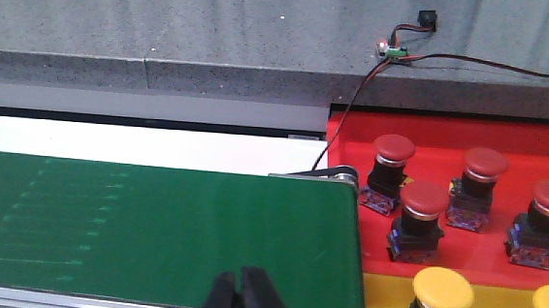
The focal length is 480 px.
the on-screen vertical direction for getting the yellow button at (x=444, y=292) to the red tray at (x=442, y=139) is up
The way the red button at (x=395, y=147) must go, vertically in the frame, to land at the yellow button at (x=444, y=292) is down.
Pushing the yellow button at (x=444, y=292) to the red tray at (x=442, y=139) moves it, in depth from the camera, farther
